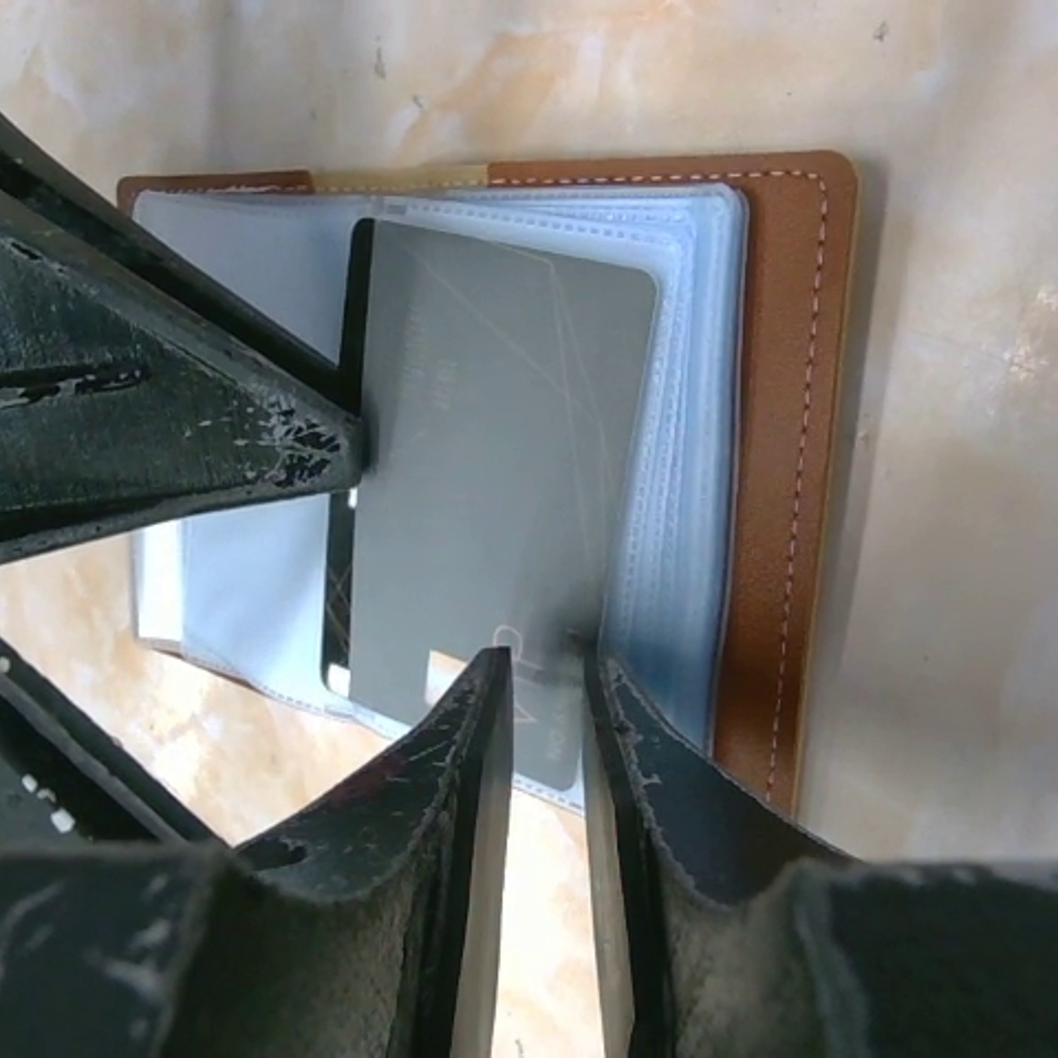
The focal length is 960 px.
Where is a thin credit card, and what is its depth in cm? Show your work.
Pixel: (499, 331)
Opposite edges: (436, 687), (510, 245)
Size in pixels = sqrt((510 - 436)^2 + (687 - 245)^2) = 448 px
True size ≈ 7.5 cm
Depth = focal length * true size / size in pixels = 960 * 7.5 / 448 = 16.1 cm
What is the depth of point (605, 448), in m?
0.14
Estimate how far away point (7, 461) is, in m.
0.14
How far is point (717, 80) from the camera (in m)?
0.13
